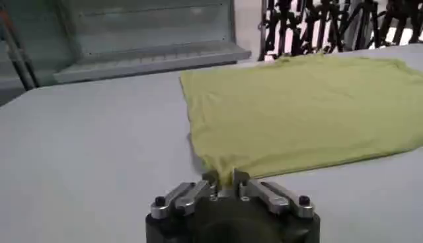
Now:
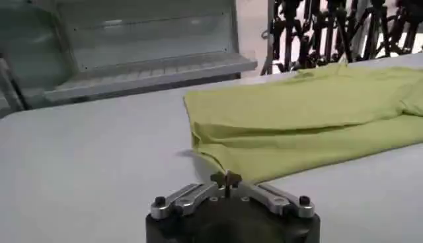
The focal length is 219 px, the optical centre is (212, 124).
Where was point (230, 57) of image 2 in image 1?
[227, 47]
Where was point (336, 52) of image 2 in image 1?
[329, 45]
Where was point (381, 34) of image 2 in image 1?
[371, 28]
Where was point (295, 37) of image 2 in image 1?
[288, 29]
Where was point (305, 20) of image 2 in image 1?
[298, 13]
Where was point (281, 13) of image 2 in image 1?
[277, 6]
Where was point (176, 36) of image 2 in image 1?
[176, 25]
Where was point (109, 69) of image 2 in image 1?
[112, 55]
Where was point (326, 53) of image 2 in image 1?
[318, 45]
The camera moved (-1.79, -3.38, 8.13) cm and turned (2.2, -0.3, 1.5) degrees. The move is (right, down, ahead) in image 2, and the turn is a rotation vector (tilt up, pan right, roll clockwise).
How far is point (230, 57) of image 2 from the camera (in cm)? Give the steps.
Match in image 1: (227, 47)
Lens distortion: small
Corrected for the turn = (227, 47) rotated by (-2.2, 0.3, -1.5) degrees = (226, 56)
Parallax in x = 226 − 230 = -4 px, too small to triangulate
Estimated depth ≈ 112.6 cm
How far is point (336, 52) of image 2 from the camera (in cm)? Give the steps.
Match in image 1: (329, 45)
Lens distortion: small
Corrected for the turn = (329, 45) rotated by (-2.2, 0.3, -1.5) degrees = (327, 51)
Parallax in x = 327 − 336 = -9 px, too small to triangulate
Estimated depth ≈ 136.9 cm
